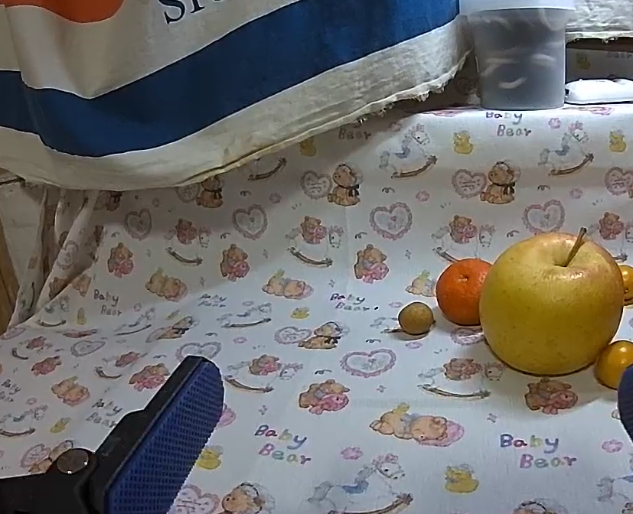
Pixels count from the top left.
Input: closer to camera: the bear-print cloth near (344, 479) or the small brownish fruit near (416, 317)?
Output: The bear-print cloth
Input: Compare the depth of the orange near (462, 290) and the large yellow apple near (554, 307). Which is farther?
Output: The orange
Input: Farther one, the surface at (321, 115) or the surface at (608, 446)?
Output: The surface at (321, 115)
Input: depth from camera for the surface at (471, 53)
Measure in centimeters.
Output: Around 39.5 cm
Input: Compare the surface at (262, 309) with the surface at (551, 116): which one is closer to the camera?
Output: The surface at (551, 116)
